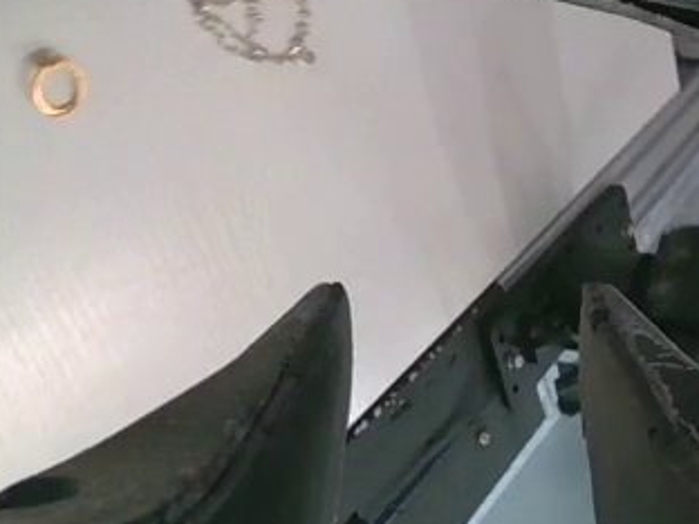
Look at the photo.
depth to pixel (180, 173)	43.8cm
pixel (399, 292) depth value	55.8cm
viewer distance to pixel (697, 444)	8.2cm
